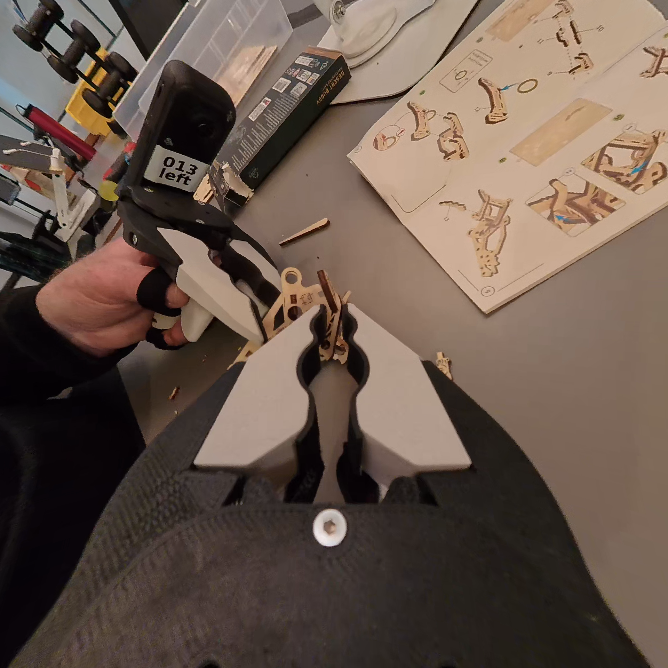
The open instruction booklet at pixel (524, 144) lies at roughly 164 millimeters from the camera.
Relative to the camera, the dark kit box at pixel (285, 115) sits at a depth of 294 millimeters.
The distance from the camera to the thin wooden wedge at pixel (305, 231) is 244 millimeters.
